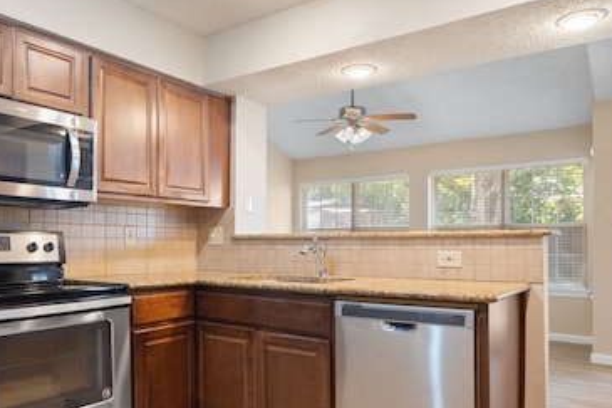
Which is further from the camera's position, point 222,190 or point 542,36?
point 222,190

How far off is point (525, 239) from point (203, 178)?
6.34ft

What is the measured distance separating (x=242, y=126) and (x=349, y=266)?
1287 mm

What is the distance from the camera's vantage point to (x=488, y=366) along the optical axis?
6.15ft

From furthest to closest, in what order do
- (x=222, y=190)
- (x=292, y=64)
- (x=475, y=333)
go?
(x=222, y=190), (x=292, y=64), (x=475, y=333)

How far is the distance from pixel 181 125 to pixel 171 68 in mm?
339

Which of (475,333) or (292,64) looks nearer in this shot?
(475,333)

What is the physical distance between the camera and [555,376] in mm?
4165

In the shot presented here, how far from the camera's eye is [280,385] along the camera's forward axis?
241 centimetres

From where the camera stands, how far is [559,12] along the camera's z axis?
2280 millimetres

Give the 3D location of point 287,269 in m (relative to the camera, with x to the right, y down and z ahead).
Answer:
(-0.12, 0.42, 3.17)

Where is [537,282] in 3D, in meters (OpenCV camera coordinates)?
(1.06, 0.37, 2.35)

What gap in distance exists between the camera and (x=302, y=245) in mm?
3102

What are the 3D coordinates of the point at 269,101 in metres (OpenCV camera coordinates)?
(-0.27, -0.72, 3.64)

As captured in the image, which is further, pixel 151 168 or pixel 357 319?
pixel 151 168

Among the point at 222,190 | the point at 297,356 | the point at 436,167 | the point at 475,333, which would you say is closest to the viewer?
the point at 475,333

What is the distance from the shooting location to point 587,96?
17.0 ft

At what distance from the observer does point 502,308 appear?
2.05 m

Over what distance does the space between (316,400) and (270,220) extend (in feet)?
17.4

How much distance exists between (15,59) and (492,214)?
17.8ft

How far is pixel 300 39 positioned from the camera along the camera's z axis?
2821 mm

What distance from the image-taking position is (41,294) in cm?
200

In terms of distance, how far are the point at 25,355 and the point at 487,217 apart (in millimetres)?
5509
